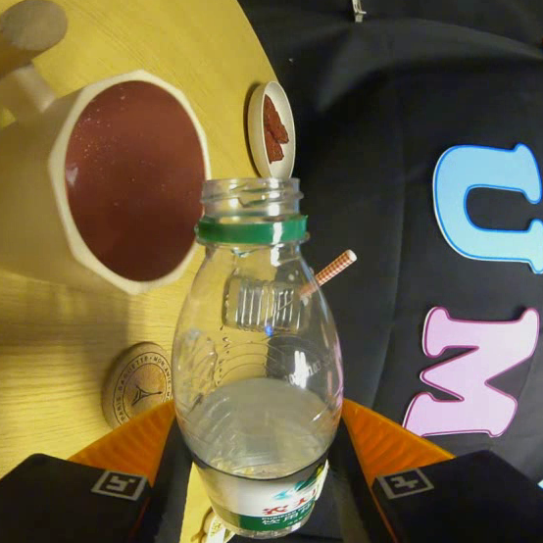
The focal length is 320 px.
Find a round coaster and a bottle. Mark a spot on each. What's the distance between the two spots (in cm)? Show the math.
Round coaster: pixel (136, 383), depth ≈ 21.8 cm
Bottle: pixel (258, 342), depth ≈ 8.5 cm
Gap across the image ≈ 12.4 cm
Depth gap = 21.8 - 8.5 = 13.3 cm
Straight-line distance = √(gap across the image² + depth gap²) = √(12.4² + 13.3²) = 18.2 cm
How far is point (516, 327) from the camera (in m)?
0.548
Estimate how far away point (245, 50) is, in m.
0.440
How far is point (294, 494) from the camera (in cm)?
9.6
